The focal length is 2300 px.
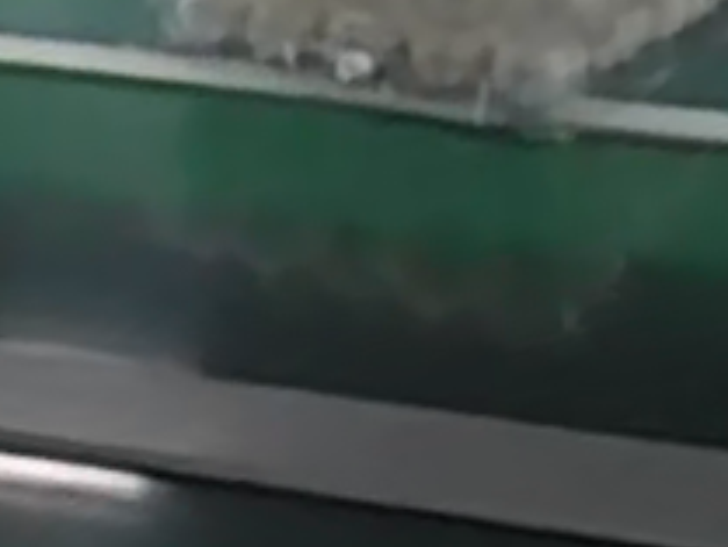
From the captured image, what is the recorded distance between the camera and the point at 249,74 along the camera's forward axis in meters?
1.286

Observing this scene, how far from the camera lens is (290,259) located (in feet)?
4.335

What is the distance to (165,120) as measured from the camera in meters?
1.322

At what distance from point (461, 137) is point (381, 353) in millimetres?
136

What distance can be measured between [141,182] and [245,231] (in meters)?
0.068

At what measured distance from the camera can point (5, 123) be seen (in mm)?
1337

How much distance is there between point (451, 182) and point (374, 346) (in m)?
0.109

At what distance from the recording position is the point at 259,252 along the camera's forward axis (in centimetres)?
133.1

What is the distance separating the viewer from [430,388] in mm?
1319

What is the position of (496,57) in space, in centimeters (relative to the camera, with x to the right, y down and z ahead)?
(6.9, -11.4, 123.9)

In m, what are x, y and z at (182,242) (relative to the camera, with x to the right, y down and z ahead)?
(-0.105, -0.018, 1.340)

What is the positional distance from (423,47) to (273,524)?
12.49 inches

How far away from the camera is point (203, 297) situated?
1343 mm

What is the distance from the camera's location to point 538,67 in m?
1.231

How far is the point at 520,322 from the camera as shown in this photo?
124.0 cm

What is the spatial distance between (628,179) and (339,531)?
0.855 feet

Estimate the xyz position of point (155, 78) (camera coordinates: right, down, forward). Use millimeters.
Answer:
(-118, -111, 1309)

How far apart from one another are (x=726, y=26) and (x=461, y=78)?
0.229 meters
